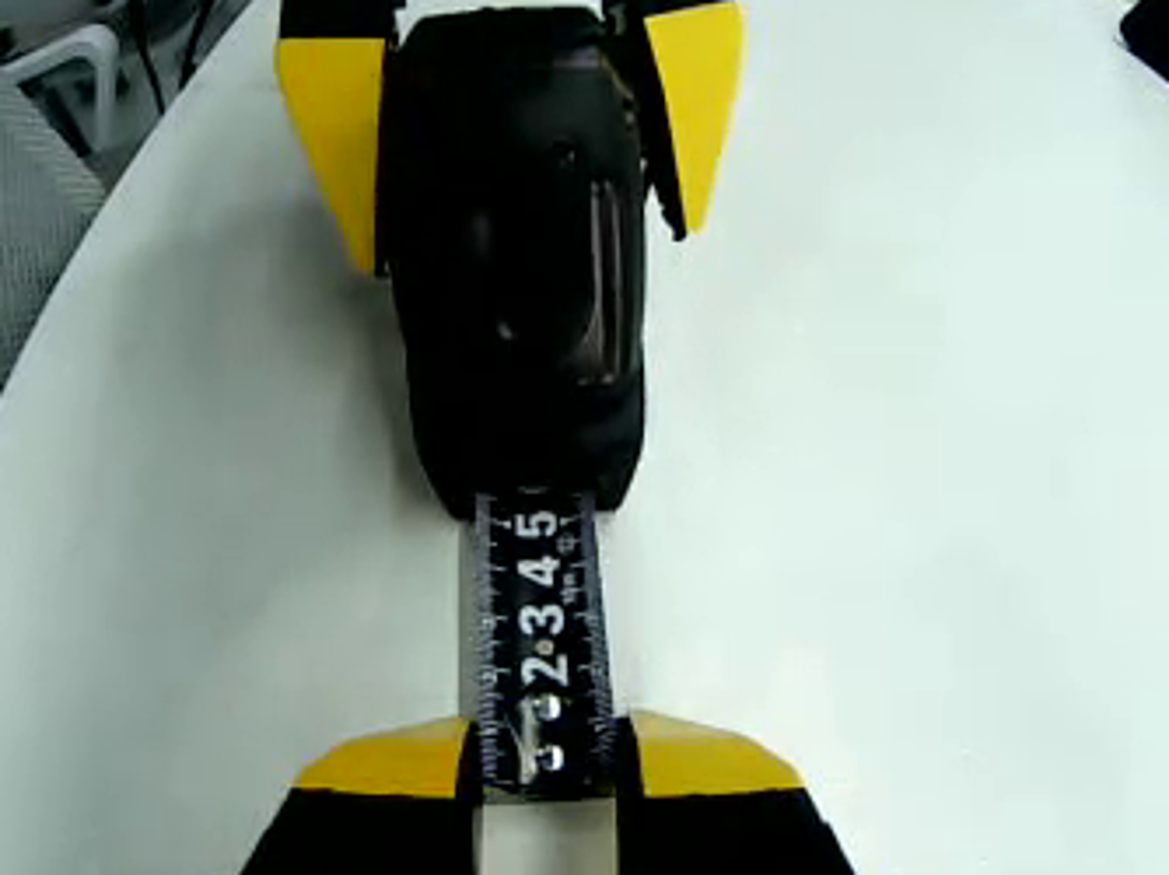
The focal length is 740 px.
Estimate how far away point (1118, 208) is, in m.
0.220
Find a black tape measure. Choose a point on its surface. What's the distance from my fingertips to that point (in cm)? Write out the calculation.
Where the fingertips would meet: at (548, 714), depth ≈ 12.5 cm
Black tape measure: at (547, 684), depth ≈ 12.4 cm
Forward = object depth - fingertip depth = 12.4 - 12.5 = -0.1 cm
Right of the fingertips ≈ 0.0 cm
Down from the fingertips ≈ -0.7 cm
Total distance = sqrt(forward^2 + right^2 + down^2) = sqrt((-0.1)^2 + 0.0^2 + (-0.7)^2) = 0.7 cm
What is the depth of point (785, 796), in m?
0.074
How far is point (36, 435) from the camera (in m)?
0.174
